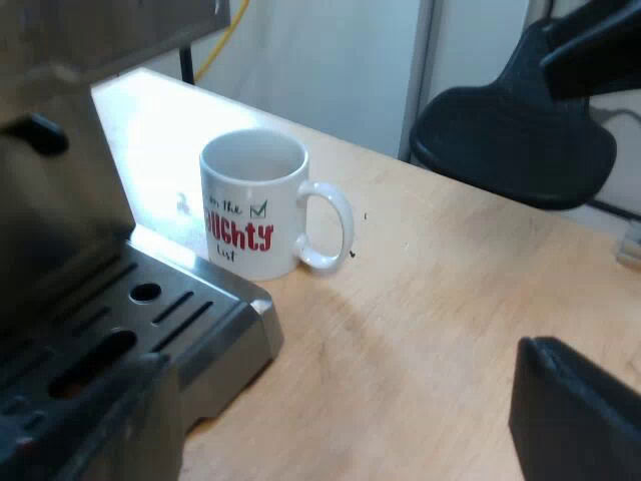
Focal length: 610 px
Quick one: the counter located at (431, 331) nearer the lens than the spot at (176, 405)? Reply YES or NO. NO
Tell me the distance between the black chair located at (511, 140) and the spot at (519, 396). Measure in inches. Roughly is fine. around 40 inches
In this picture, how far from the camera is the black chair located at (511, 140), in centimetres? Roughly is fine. around 106 centimetres
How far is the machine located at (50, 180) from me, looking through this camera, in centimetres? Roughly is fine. around 36 centimetres
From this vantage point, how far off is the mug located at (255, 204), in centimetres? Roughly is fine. around 43 centimetres
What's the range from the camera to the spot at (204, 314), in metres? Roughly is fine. around 0.37 metres
